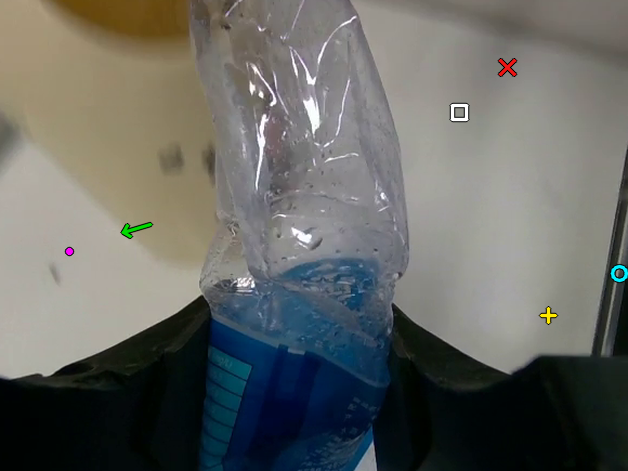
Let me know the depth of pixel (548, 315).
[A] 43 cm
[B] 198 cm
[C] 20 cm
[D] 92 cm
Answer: A
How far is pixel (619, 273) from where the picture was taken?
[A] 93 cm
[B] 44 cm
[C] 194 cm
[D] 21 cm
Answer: B
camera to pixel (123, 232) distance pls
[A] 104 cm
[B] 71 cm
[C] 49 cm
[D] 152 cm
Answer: C
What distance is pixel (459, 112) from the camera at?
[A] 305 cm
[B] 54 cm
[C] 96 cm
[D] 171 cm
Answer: B
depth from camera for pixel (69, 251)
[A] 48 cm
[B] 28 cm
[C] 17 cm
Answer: A
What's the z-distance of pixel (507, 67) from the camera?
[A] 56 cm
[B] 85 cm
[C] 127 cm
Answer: A
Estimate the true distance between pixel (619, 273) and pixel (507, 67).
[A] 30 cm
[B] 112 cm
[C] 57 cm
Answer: A
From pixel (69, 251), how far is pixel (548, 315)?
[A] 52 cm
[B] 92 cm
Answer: A
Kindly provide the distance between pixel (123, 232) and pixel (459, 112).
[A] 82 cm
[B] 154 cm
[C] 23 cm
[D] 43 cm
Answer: D
